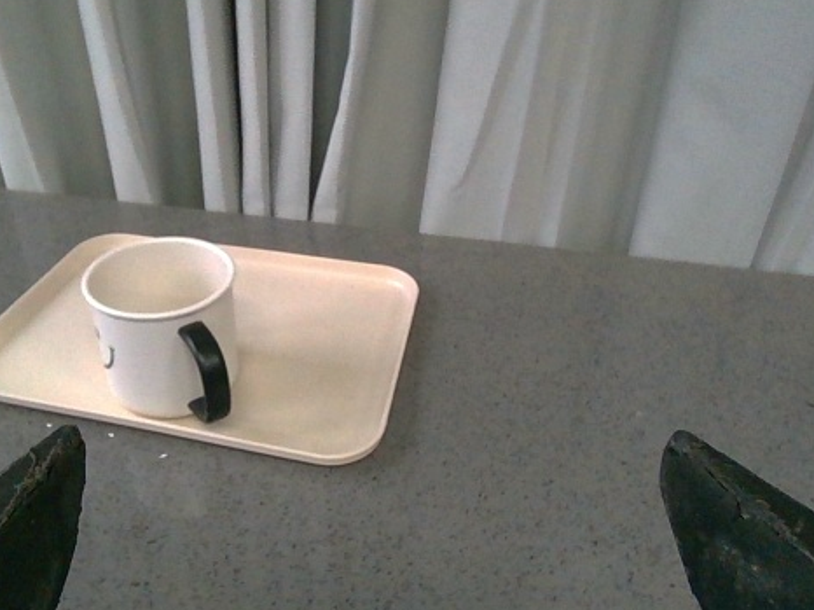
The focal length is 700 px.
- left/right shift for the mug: Left: 5 inches
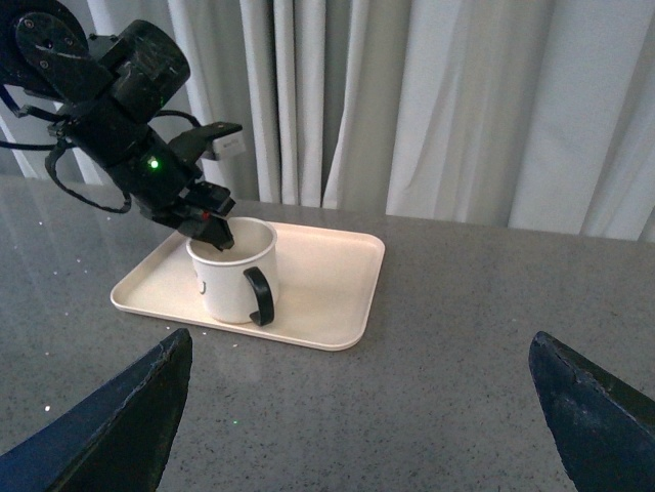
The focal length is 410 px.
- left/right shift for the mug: Left: 4 inches
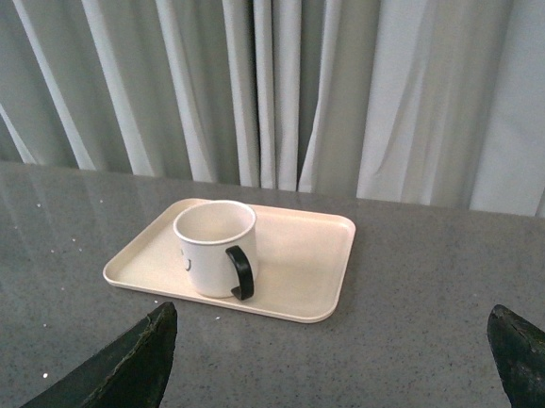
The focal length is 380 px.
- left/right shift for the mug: Left: 5 inches
